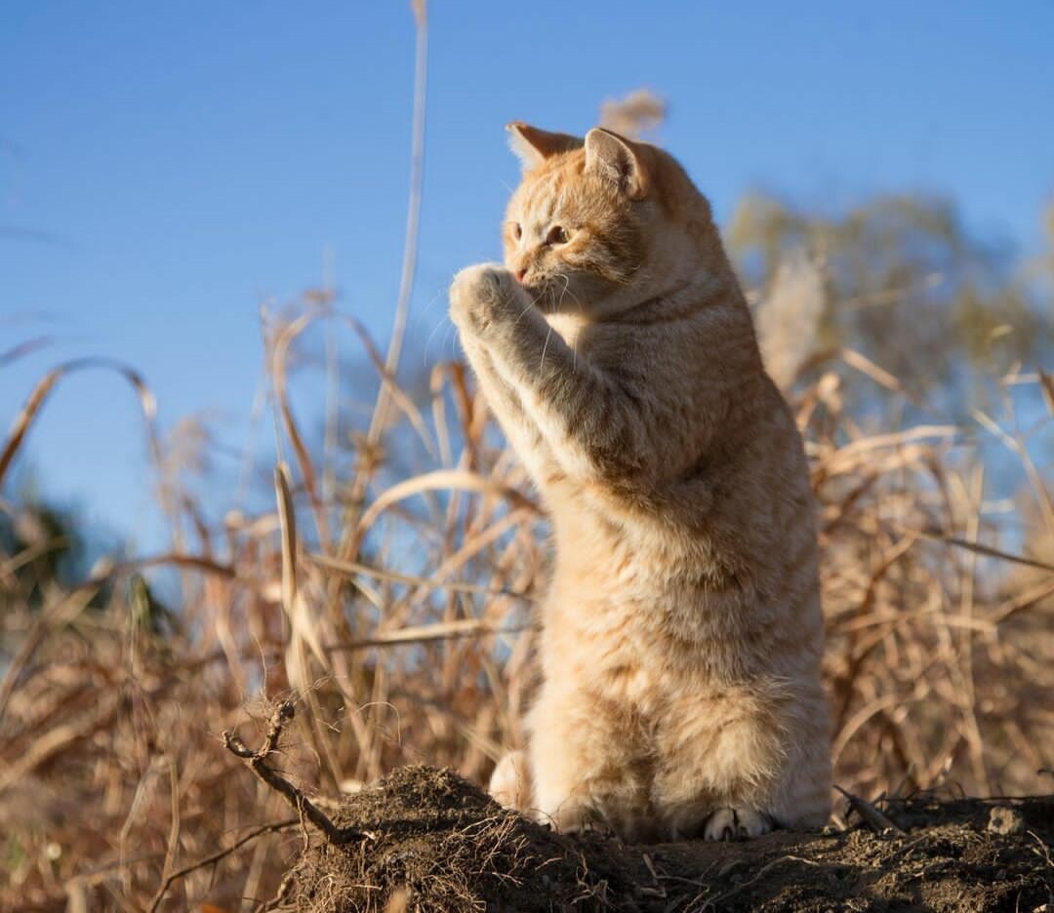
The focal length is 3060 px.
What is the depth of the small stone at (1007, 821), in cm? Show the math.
Endpoints: (986, 825), (1024, 825)
Real size ≈ 2.3 cm
Size in the image = 1024 − 986 = 38 px
Depth = focal length × real size ÷ size in the image = 3060 × 2.3 ÷ 38 = 185.2 cm
